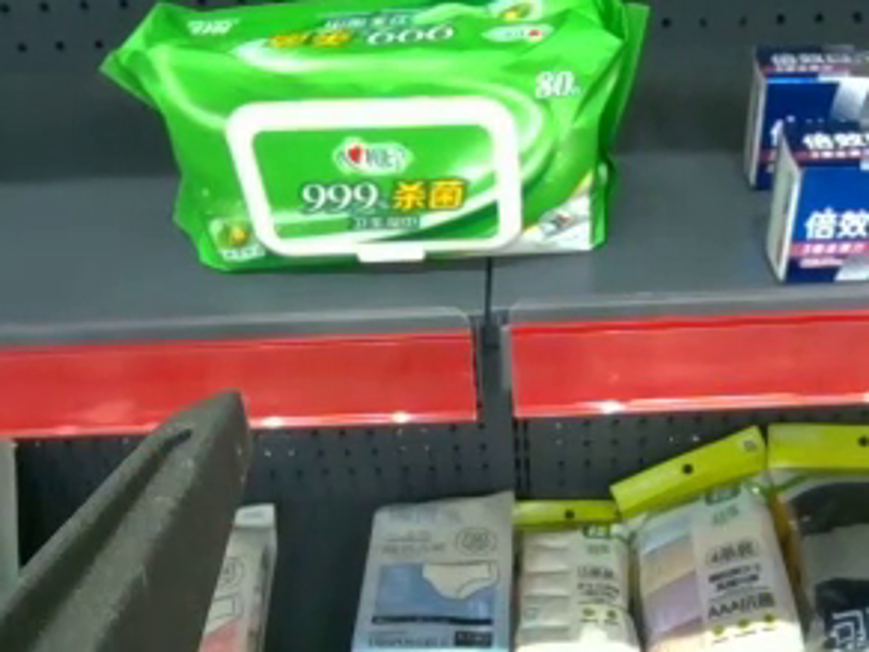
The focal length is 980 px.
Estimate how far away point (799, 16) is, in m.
0.630
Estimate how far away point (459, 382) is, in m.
0.427
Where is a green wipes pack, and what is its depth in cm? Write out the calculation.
Location: (391, 120)
Edge pixels: (172, 139), (620, 112)
Size in the image = √((620 − 172)² + (139 − 112)²) = 449 px
Real size ≈ 18.4 cm
Distance from the camera = focal length × real size / size in the image = 980 × 18.4 / 449 = 40.2 cm
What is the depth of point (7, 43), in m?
0.632
